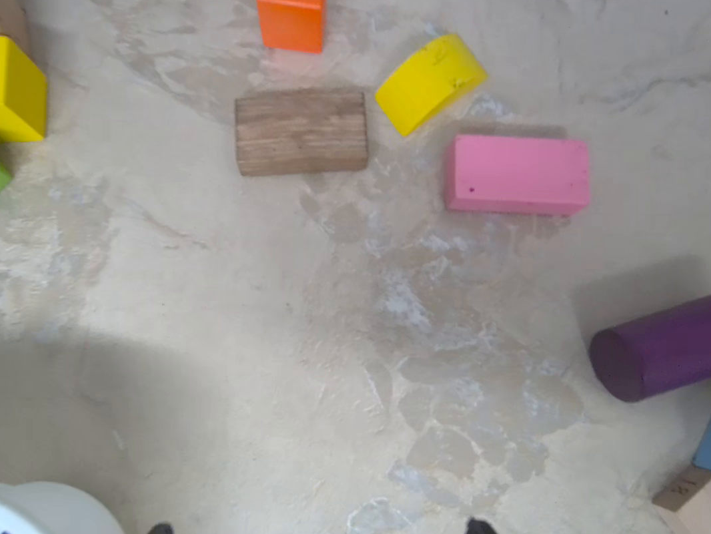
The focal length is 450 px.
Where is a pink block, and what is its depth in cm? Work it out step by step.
Position in the image: (505, 174)
Endpoints: (445, 171), (588, 178)
Size in pixels = √((588 − 445)² + (178 − 171)²) = 143 px
True size ≈ 6.3 cm
Depth = focal length × true size / size in pixels = 450 × 6.3 / 143 = 19.8 cm
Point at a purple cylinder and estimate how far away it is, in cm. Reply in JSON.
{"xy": [695, 341], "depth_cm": 17.8}
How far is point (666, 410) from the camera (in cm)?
20.3
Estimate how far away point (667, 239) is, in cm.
21.4
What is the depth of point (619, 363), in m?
0.186
